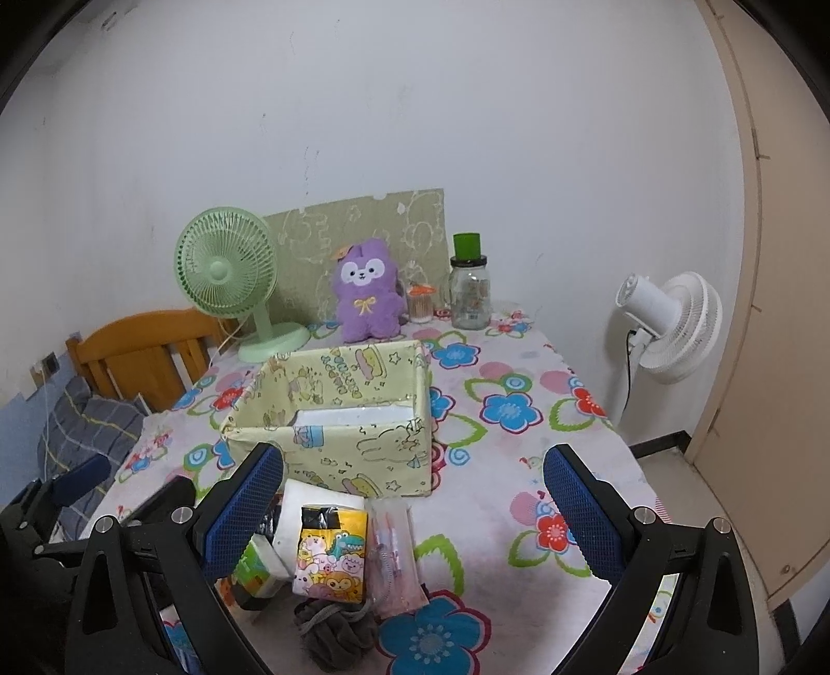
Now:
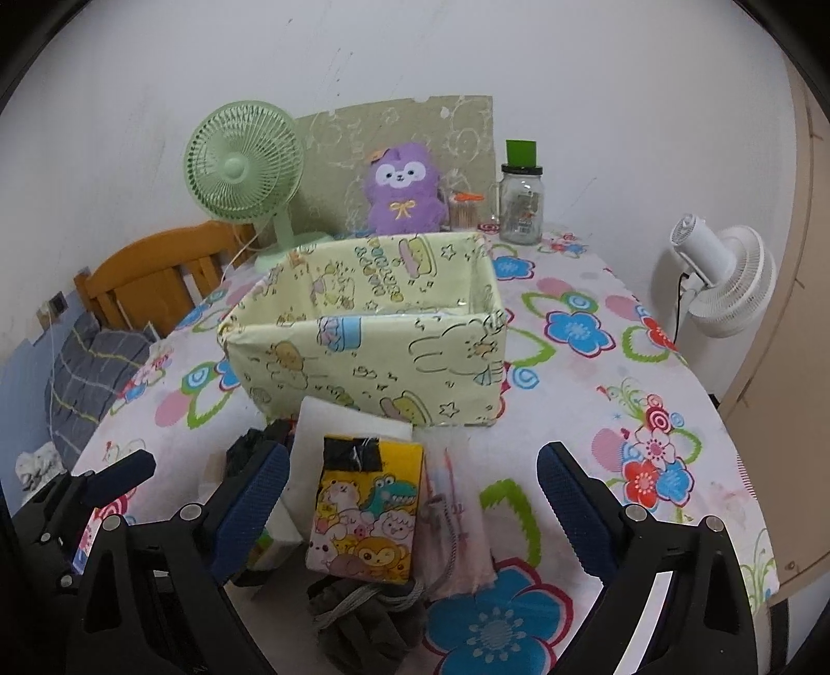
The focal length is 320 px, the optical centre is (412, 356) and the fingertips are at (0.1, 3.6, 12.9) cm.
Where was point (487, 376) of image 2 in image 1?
[416, 462]
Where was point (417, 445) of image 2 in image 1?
[363, 512]
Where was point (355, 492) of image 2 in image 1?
[323, 543]
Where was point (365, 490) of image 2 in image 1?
[330, 541]
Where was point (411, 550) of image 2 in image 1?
[362, 580]
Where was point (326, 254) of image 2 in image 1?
[298, 361]
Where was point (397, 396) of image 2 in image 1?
[354, 477]
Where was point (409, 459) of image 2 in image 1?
[358, 521]
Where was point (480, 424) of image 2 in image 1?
[419, 495]
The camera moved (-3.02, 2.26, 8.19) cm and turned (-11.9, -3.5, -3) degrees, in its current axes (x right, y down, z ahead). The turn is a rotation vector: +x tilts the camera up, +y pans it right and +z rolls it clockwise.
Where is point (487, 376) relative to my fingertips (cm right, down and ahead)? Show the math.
Same point in image 1: (416, 462)
Lens distortion: small
Without the rotation = (416, 462) rotated by (11.9, 3.5, 3) degrees = (431, 393)
Parallax in x = 431 - 487 = -56 px
Pixels from centre = 431 - 412 = 19 px
Depth = (focal length * move right - pixels from centre * move ahead) / parallax = (320 * (-3.02) - 19 * 8.19) / (-56) = (-966.4 - 155.61) / (-56) = -1122.01 / (-56) = 20.0 cm
Right of the camera = (x - centre x) * depth / focal length = (487 - 412) * 20.0 / 320 = 4.7 cm
Down from the camera = (y - centre y) * depth / focal length = (376 - 356) * 20.0 / 320 = 1.2 cm
Offset = (right, down, depth) - fingertips = (4.7, 1.2, 20.0) - (0.1, 3.6, 12.9) = (4.6, -2.4, 7.1) cm
Between the fingers? no
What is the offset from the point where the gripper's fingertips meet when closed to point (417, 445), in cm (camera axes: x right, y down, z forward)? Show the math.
Same point in image 1: (363, 512)
Lens distortion: too large to triangulate
Depth ≈ 15.8 cm
Right of the camera = (x - centre x) * depth / focal length = (417 - 412) * 15.8 / 320 = 0.2 cm
Down from the camera = (y - centre y) * depth / focal length = (445 - 356) * 15.8 / 320 = 4.4 cm
Offset = (right, down, depth) - fingertips = (0.2, 4.4, 15.8) - (0.1, 3.6, 12.9) = (0.1, 0.8, 2.9) cm
Between the fingers? no
